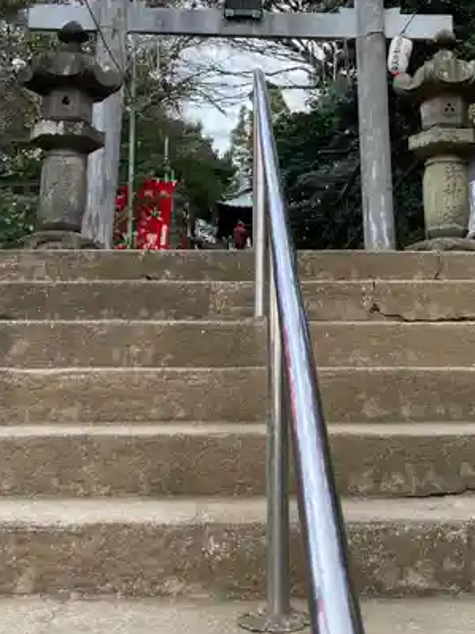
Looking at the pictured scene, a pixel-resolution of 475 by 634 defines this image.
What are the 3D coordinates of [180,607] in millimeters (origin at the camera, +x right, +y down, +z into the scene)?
(-124, 627, 1883)

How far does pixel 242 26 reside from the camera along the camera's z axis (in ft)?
27.5

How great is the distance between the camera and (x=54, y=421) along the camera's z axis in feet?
8.32

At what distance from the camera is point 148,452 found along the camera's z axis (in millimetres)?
2259

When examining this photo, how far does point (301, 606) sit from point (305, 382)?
2.23 feet

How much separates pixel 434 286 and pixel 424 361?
19.0 inches

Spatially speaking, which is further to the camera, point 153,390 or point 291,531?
point 153,390

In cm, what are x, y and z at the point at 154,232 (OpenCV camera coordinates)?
(-132, -135, 1338)

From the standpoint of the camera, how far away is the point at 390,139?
926 centimetres

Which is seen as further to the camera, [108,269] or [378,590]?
[108,269]

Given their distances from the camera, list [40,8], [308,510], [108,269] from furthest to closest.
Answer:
[40,8]
[108,269]
[308,510]

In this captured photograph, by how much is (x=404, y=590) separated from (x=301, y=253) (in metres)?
1.89

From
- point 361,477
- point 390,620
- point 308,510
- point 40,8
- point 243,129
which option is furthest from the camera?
point 243,129

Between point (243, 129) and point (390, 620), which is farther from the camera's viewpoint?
point (243, 129)

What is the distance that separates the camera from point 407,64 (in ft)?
29.1

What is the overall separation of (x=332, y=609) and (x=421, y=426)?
153 centimetres

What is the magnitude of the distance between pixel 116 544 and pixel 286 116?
34.7ft

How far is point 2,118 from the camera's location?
10.3m

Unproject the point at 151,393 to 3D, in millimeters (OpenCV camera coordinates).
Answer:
(-258, 227, 2558)

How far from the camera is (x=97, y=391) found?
101 inches

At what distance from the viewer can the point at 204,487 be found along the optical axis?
2248 millimetres

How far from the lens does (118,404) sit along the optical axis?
100 inches

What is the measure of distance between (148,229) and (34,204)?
4617 millimetres
